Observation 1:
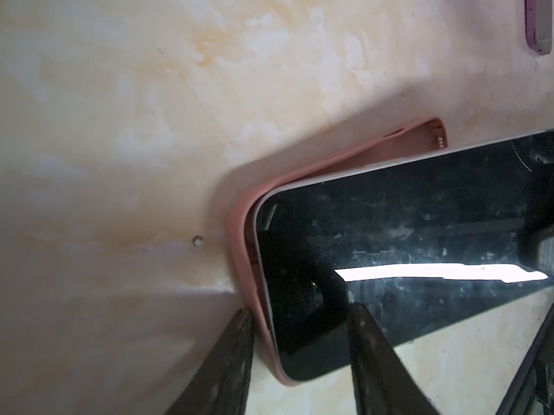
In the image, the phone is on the right.
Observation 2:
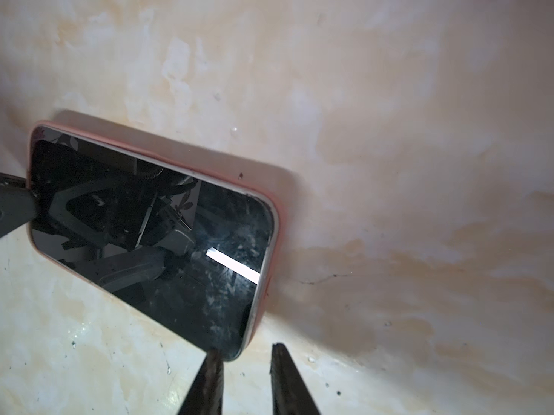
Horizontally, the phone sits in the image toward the left.
